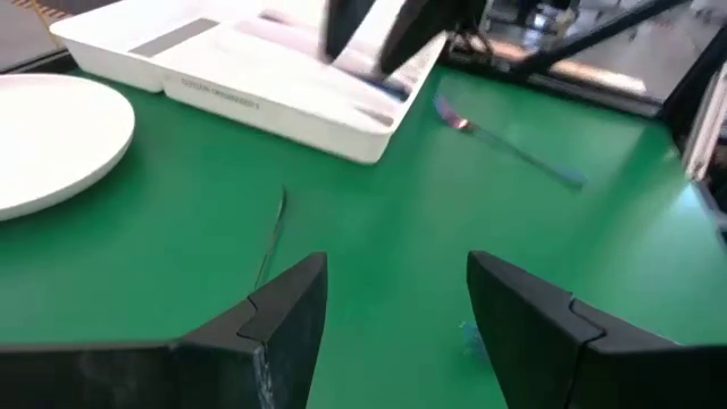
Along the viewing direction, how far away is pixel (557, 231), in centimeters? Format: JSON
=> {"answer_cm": 33.4}
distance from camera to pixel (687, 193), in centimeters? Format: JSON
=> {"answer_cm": 40.2}
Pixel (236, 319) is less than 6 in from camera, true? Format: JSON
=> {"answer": true}
